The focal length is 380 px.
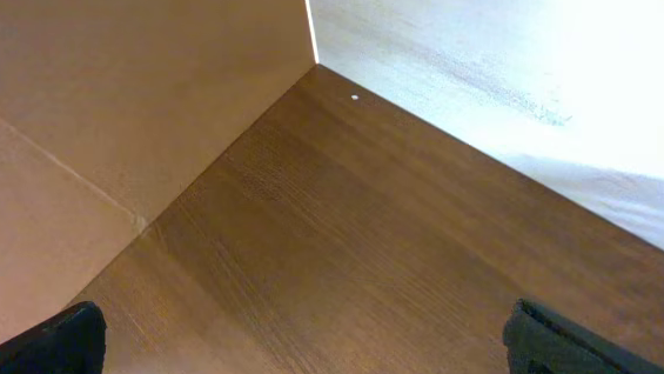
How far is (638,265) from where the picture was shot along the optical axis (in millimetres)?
500

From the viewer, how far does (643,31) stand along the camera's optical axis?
0.338 m

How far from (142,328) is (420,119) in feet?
1.743

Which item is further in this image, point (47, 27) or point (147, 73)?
point (147, 73)

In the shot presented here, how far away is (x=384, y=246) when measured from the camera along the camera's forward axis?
0.547 meters

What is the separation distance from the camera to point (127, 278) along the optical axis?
562 millimetres

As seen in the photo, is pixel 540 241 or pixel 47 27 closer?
pixel 47 27

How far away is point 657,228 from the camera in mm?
486

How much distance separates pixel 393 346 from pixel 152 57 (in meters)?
0.464

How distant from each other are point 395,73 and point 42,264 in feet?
1.853

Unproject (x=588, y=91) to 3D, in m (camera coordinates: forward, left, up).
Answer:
(0.413, -0.274, 0.102)

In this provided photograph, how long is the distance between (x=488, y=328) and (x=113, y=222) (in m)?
0.529

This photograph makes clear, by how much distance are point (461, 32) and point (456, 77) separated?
0.071 m

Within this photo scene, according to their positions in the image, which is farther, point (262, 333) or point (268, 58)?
point (268, 58)

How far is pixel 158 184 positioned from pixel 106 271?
156 mm

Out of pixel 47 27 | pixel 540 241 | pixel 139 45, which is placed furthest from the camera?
pixel 540 241

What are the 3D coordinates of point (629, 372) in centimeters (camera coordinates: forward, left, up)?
(6.3, -4.9, -3.0)

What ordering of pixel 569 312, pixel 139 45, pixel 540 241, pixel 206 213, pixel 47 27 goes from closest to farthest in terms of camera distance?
pixel 47 27 < pixel 139 45 < pixel 569 312 < pixel 540 241 < pixel 206 213

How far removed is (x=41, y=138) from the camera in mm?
396

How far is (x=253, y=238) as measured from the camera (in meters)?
0.573

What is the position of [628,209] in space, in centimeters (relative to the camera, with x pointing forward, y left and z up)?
(49.5, -37.9, -3.0)

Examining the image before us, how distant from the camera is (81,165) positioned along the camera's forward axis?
0.450 m

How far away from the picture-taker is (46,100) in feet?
1.251
